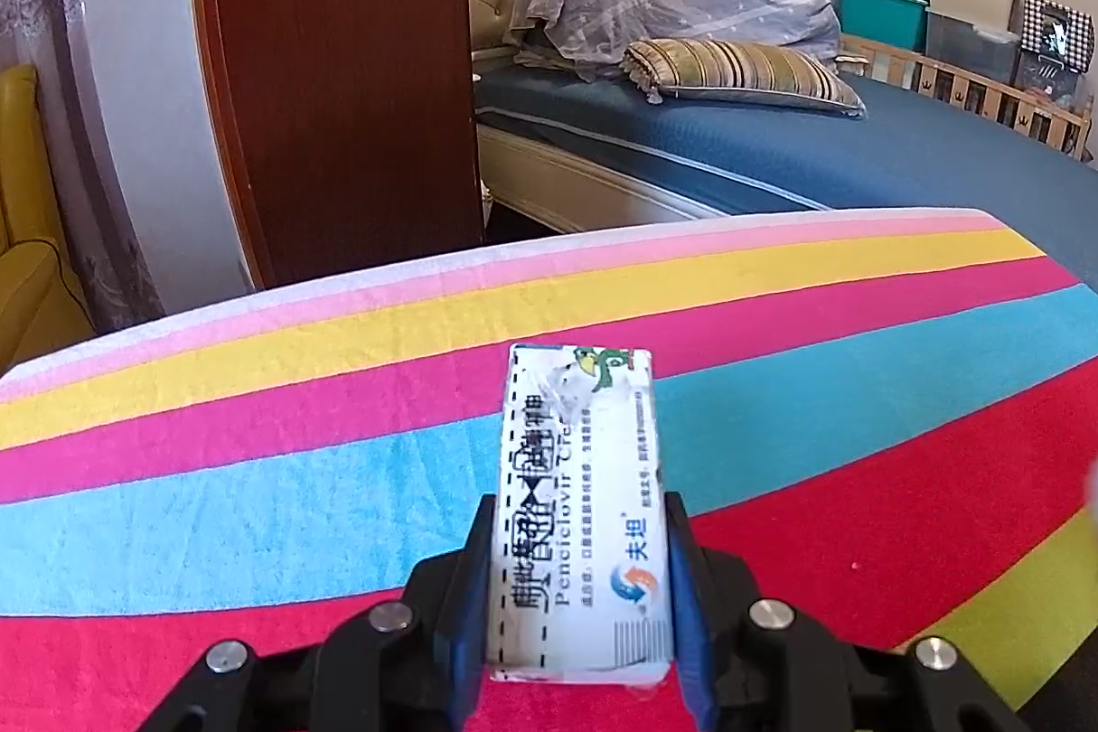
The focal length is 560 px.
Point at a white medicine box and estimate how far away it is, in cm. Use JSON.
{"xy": [580, 468], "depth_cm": 11.0}
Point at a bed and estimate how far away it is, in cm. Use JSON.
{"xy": [856, 161], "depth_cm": 87.1}
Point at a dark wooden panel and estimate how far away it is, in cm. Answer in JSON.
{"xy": [341, 25], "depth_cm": 40.5}
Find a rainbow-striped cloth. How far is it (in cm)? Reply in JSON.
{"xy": [314, 495], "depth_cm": 17.4}
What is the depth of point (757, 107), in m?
1.117
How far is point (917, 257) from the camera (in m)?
0.312
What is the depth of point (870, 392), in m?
0.213
